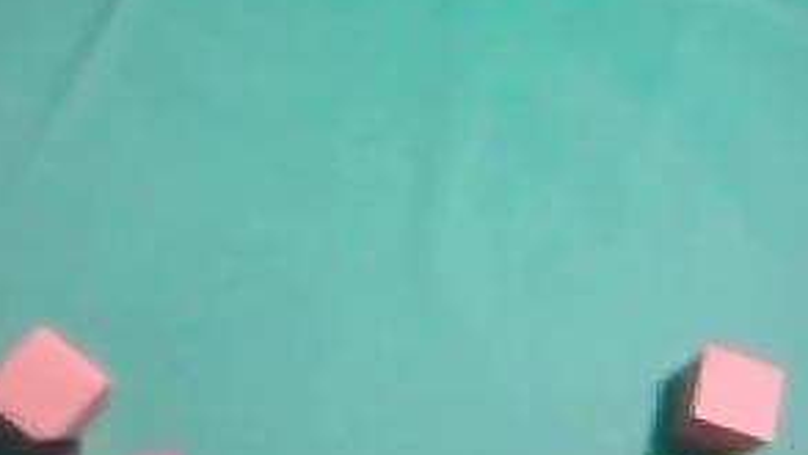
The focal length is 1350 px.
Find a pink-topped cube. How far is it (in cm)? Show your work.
Location: (51, 390)
Edges: (8, 355), (86, 425)
Size in pixels = √((86 − 8)² + (425 − 355)²) = 105 px
True size ≈ 3.4 cm
Distance = focal length × true size ÷ size in pixels = 1350 × 3.4 ÷ 105 = 43.7 cm
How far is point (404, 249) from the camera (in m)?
0.52
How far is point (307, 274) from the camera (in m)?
0.51
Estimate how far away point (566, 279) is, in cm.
53.2
